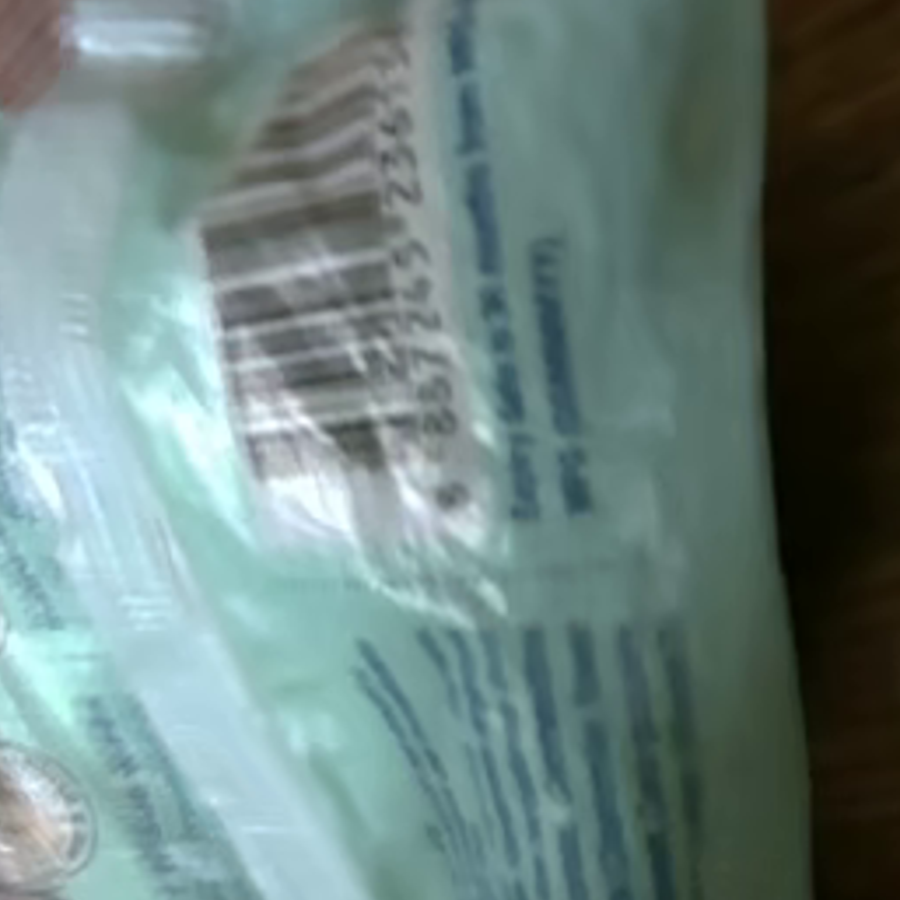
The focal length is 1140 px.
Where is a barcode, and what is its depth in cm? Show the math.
Position in the image: (344, 390)
Edge pixels: (294, 76), (369, 539)
Size in pixels = √((369 − 294)² + (539 − 76)²) = 469 px
Physical size ≈ 2.7 cm
Distance from the camera = focal length × physical size ÷ size in pixels = 1140 × 2.7 ÷ 469 = 6.6 cm
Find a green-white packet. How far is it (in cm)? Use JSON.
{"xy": [327, 288], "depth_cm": 6.5}
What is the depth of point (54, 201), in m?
0.078
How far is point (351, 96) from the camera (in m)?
0.062
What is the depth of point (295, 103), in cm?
6.5
